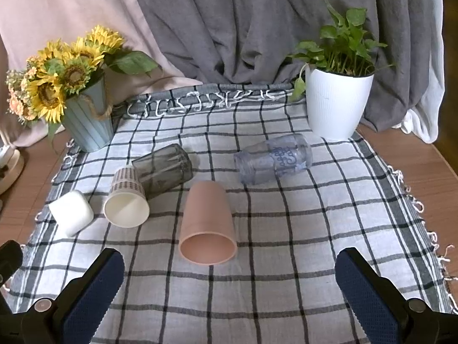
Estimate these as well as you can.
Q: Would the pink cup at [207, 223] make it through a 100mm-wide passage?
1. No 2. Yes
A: 2
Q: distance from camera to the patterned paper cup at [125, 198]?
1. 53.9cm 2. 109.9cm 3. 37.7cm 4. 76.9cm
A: 3
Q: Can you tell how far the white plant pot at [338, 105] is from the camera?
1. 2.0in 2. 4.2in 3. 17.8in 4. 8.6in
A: 3
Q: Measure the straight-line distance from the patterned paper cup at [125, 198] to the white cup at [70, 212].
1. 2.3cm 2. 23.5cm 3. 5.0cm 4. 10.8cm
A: 4
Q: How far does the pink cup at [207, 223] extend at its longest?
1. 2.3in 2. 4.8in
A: 2
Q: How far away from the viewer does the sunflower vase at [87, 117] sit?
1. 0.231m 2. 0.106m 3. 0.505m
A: 3
